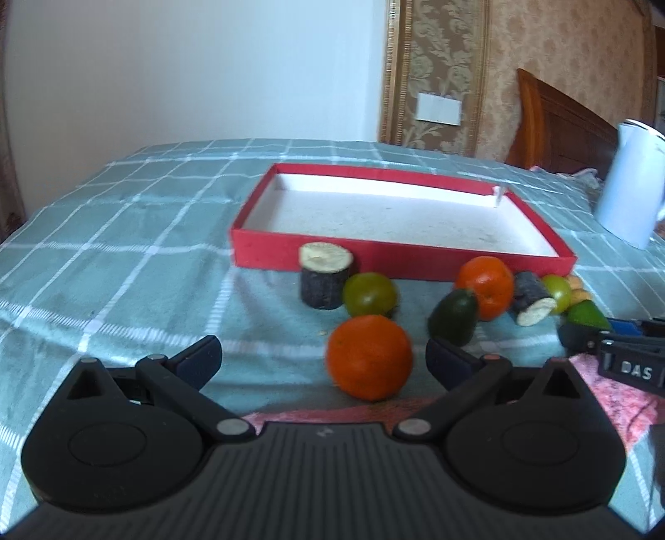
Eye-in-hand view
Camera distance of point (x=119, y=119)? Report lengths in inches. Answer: I'd estimate 26.9in.
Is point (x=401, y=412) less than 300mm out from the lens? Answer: Yes
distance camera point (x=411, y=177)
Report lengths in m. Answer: It's 0.370m away.
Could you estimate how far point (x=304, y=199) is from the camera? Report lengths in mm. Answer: The camera is 350mm from point (x=304, y=199).
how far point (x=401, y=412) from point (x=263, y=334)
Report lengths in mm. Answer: The distance is about 91mm.
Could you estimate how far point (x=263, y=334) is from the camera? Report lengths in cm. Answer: Close to 17.9cm.
